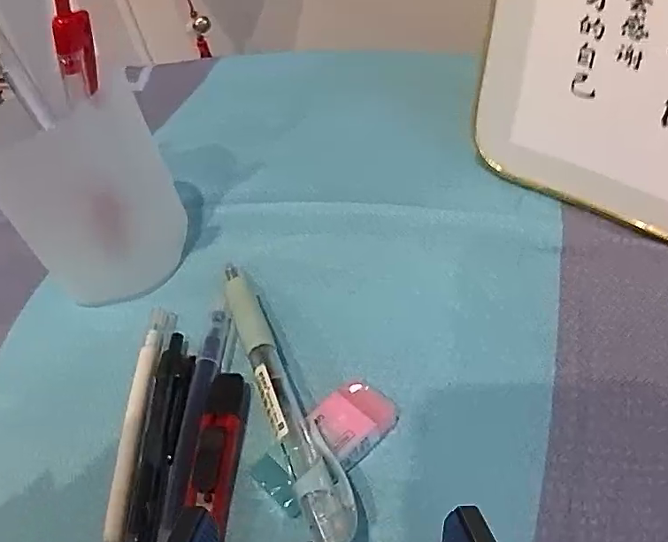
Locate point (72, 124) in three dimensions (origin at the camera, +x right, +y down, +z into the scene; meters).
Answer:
(-0.094, -0.057, 0.179)

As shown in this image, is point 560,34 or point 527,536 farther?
point 560,34

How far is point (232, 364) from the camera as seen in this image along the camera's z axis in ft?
0.665

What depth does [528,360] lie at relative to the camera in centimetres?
18.2

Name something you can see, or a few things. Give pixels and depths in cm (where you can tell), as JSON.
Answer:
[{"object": "clear green pen", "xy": [283, 411]}, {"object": "red utility knife", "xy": [212, 455], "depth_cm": 16.9}, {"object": "red pen", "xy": [75, 44], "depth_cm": 16.2}, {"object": "teal eraser", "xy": [279, 482], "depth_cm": 16.6}, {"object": "frosted pen cup", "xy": [93, 190], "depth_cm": 20.0}, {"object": "pink eraser", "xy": [354, 420], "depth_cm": 16.7}]

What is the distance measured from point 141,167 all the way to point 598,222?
0.197m

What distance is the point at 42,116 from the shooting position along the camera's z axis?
190 millimetres

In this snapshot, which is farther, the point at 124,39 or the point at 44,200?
the point at 124,39

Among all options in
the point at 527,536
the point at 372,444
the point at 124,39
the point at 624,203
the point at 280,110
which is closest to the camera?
the point at 527,536

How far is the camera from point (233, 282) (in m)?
0.218

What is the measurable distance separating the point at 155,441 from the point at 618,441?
16.0 cm

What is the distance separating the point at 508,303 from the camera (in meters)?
0.200

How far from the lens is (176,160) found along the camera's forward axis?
31.5 centimetres

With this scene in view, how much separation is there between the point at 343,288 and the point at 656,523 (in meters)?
0.145

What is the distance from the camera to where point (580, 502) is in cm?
14.4

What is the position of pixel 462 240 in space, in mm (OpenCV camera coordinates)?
(54, -14, 227)

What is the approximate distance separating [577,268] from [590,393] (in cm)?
5.8

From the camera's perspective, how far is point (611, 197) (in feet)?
0.714
